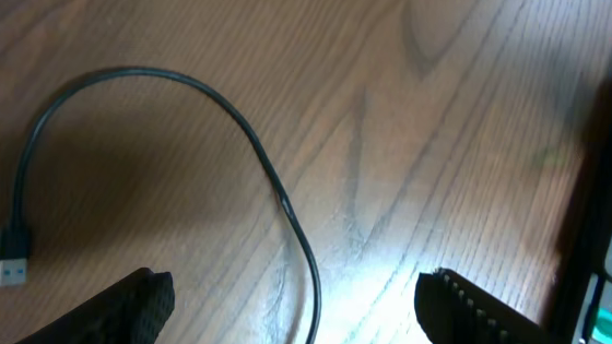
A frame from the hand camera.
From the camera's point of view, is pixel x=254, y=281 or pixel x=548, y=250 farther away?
Pixel x=548, y=250 is further.
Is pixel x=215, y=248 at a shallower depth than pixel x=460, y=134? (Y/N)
Y
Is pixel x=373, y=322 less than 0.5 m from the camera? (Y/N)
Y
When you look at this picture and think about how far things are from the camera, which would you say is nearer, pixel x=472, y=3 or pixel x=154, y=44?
It looks like pixel x=154, y=44 is nearer.
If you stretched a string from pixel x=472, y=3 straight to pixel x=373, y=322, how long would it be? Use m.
Estimated: 0.256 m.
